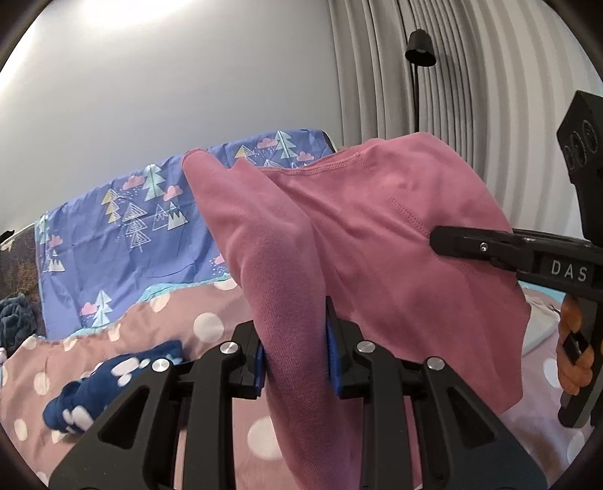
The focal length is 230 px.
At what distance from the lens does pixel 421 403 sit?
54 millimetres

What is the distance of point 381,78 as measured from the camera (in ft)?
3.039

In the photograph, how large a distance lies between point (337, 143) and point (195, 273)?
1.120 m

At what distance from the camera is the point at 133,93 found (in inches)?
27.14

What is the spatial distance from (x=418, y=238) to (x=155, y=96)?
1178 mm

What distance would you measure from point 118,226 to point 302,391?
36.02 inches

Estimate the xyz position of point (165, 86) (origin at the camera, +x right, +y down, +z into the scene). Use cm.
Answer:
(-62.3, -73.8, 76.0)

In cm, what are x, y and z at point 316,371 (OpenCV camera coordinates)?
(0.7, 5.0, 8.2)

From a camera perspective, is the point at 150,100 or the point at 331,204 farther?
the point at 150,100

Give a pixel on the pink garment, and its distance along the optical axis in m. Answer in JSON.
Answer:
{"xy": [377, 234], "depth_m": 0.151}

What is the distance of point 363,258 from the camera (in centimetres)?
14.8

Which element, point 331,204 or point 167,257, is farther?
point 167,257

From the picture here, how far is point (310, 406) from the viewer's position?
0.253ft

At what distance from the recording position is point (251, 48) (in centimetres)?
88.5

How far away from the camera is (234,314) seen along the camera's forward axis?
510mm

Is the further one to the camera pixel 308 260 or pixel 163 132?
pixel 163 132

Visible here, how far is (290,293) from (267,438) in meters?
0.282

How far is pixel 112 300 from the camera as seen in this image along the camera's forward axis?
2.025 feet
